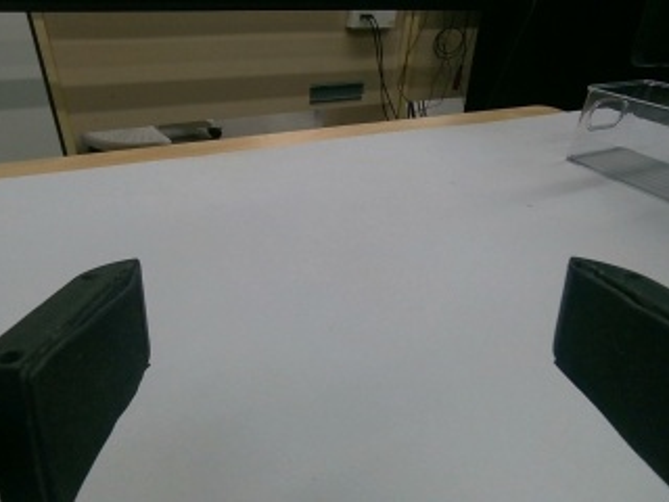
Check if pixel column 82, row 467 is closer to camera than pixel column 310, row 459.
Yep
What is the distance between the camera and pixel column 634, row 352, in meters? Tell me briefly.
0.082 m from the camera.
Please report the distance between the lens and pixel column 406, row 367. Report lengths in meters. Tell me briefly.
Around 0.225 m.
How far from the camera would you say pixel column 314, row 218 is, in meters? Tell me briefly.
Looks like 0.346 m.
Let me know the depth of pixel column 368, row 107. Report lengths in meters. Tell me briefly.
Roughly 1.711 m.
what depth is pixel column 5, row 187 at
Report lengths in meters. Answer in a sentence.
Pixel column 5, row 187 sits about 0.353 m away.
